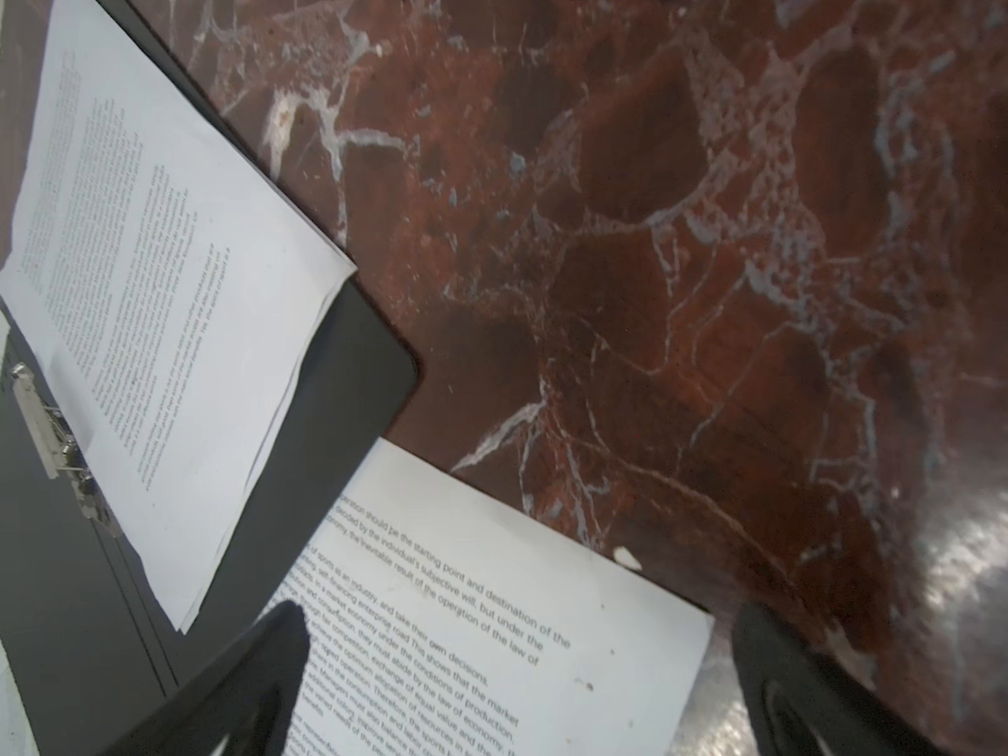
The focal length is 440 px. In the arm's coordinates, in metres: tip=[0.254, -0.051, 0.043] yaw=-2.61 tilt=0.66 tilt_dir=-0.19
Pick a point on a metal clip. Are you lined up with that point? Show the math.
Metal clip: pixel (58, 449)
Going straight down, the gripper lands at: (570, 557)
Error right in the picture ≈ -0.306 m
Error up in the picture ≈ 0.002 m
Picture right, in the arm's axes = (cos(yaw), sin(yaw)) = (cos(-2.61), sin(-2.61)) = (-0.862, -0.507)
Picture up, in the arm's axes = (-sin(yaw), cos(yaw)) = (0.507, -0.862)
Move = error right * picture right + error up * picture up = -0.306 * (-0.862, -0.507) + 0.002 * (0.507, -0.862) = (0.265, 0.153) m
New position = tip + move = (0.254, -0.051) + (0.265, 0.153) = (0.519, 0.102) m
Length of the move = sqrt(0.265^2 + 0.153^2) = 0.306 m
Lined up (within 0.02 m)? 0.306 >= 0.02, so no
